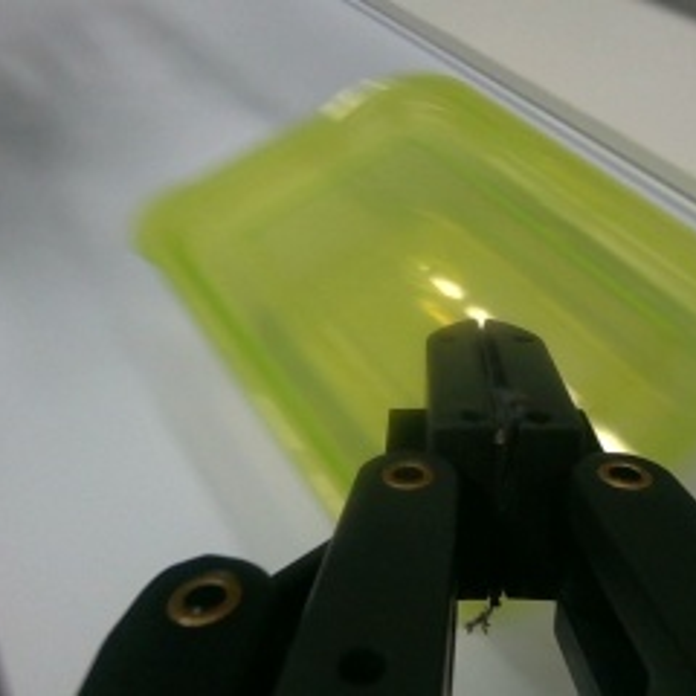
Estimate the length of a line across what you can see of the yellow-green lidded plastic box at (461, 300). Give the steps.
Real size ≈ 15.5 cm
Edges: (275, 434), (622, 186)
Size in the image = √((622 − 275)² + (434 − 186)²) = 427 px
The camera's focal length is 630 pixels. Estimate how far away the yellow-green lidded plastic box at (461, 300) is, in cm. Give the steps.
Depth = focal length × real size / size in the image = 630 × 15.5 / 427 = 22.9 cm
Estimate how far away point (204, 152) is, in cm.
28.5
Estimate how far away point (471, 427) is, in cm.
7.8
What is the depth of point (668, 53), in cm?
25.9
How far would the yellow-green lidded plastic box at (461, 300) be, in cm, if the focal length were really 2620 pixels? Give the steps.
Depth = focal length × real size / size in the image = 2620 × 15.5 / 427 = 95.1 cm
